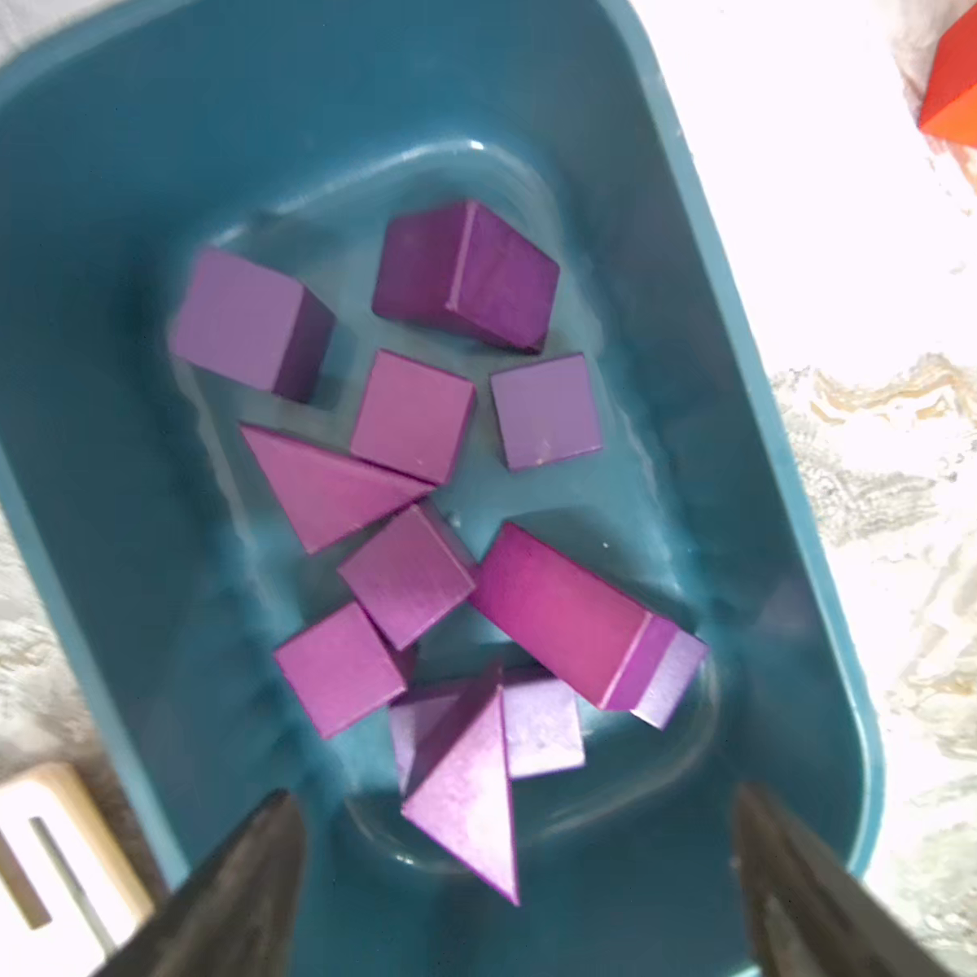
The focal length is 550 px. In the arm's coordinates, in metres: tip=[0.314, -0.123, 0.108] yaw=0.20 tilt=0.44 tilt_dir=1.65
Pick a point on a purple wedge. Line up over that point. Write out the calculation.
Purple wedge: at (468, 803)
Going straight down, the gripper lands at: (508, 696)
Offset right in the image ≈ -0.011 m
Offset up in the image ≈ -0.026 m
Image right, in the arm's axes = (cos(yaw), sin(yaw)) = (cos(0.20), sin(0.20)) = (0.980, 0.199)
Image up, in the arm's axes = (-sin(yaw), cos(yaw)) = (-0.199, 0.980)
Move = offset right · image right + offset up · image up = -0.011 · (0.980, 0.199) + (-0.026) · (-0.199, 0.980) = (-0.006, -0.028) m
New position = tip + move = (0.314, -0.123) + (-0.006, -0.028) = (0.308, -0.151) m
Distance to move = √((-0.006)² + (-0.028)²) = 0.029 m
Lined up to begin with (within 0.02 m)? 0.029 ≥ 0.02, so no
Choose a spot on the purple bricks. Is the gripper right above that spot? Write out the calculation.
Purple bricks: at (415, 413)
Going straight down, the gripper lands at: (508, 696)
Offset right in the image ≈ -0.026 m
Offset up in the image ≈ 0.070 m
Image right, in the arm's axes = (cos(yaw), sin(yaw)) = (cos(0.20), sin(0.20)) = (0.980, 0.199)
Image up, in the arm's axes = (-sin(yaw), cos(yaw)) = (-0.199, 0.980)
Move = offset right · image right + offset up · image up = -0.026 · (0.980, 0.199) + 0.070 · (-0.199, 0.980) = (-0.039, 0.063) m
New position = tip + move = (0.314, -0.123) + (-0.039, 0.063) = (0.275, -0.060) m
Distance to move = √((-0.039)² + 0.063²) = 0.074 m
Lined up (within 0.02 m)? 0.074 ≥ 0.02, so no
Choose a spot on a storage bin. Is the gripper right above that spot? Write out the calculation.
Storage bin: at (28, 356)
Going straight down, the gripper lands at: (508, 696)
Offset right in the image ≈ -0.112 m
Offset up in the image ≈ 0.081 m
Image right, in the arm's axes = (cos(yaw), sin(yaw)) = (cos(0.20), sin(0.20)) = (0.980, 0.199)
Image up, in the arm's axes = (-sin(yaw), cos(yaw)) = (-0.199, 0.980)
Move = offset right · image right + offset up · image up = -0.112 · (0.980, 0.199) + 0.081 · (-0.199, 0.980) = (-0.126, 0.057) m
New position = tip + move = (0.314, -0.123) + (-0.126, 0.057) = (0.188, -0.066) m
Distance to move = √((-0.126)² + 0.057²) = 0.138 m
Lined up (within 0.02 m)? 0.138 ≥ 0.02, so no
